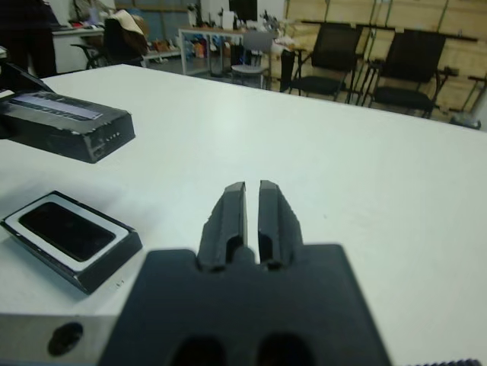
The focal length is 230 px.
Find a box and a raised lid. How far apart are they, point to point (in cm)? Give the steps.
Box: at (115, 252), depth ≈ 16.6 cm
Raised lid: at (65, 126), depth ≈ 16.2 cm
Offset across the image ≈ 9.8 cm
Depth offset = 16.6 - 16.2 = 0.4 cm
Distance = √(offset across the image² + depth offset²) = √(9.8² + 0.4²) = 9.8 cm
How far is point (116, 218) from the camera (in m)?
0.22
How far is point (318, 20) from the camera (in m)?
2.71
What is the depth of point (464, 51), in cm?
203.2
